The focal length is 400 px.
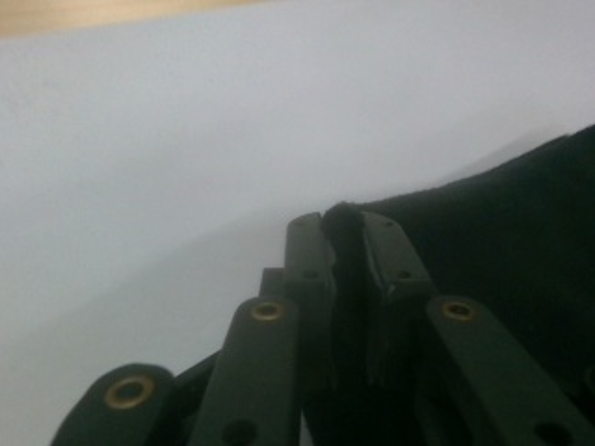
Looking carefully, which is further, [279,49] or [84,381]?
[279,49]

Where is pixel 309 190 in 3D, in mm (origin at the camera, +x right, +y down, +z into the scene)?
(5, -13, 159)

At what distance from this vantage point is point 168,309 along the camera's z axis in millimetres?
122

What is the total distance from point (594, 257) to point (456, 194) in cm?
6.5

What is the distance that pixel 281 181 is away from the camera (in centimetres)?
15.9

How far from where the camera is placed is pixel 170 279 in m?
0.127

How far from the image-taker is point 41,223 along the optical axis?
131 mm

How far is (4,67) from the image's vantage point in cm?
16.8

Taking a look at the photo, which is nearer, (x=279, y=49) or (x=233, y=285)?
(x=233, y=285)

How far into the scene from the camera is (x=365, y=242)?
9.9 centimetres

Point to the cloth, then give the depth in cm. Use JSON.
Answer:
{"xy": [560, 244], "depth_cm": 17.2}

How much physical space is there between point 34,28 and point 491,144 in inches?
9.69

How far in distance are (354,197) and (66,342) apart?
0.355 ft

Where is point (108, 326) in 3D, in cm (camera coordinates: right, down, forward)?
(-5.4, 3.0, 11.6)

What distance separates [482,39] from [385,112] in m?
0.117

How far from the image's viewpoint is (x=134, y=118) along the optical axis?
0.540 feet

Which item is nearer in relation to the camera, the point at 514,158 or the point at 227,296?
the point at 227,296

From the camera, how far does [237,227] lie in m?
0.143
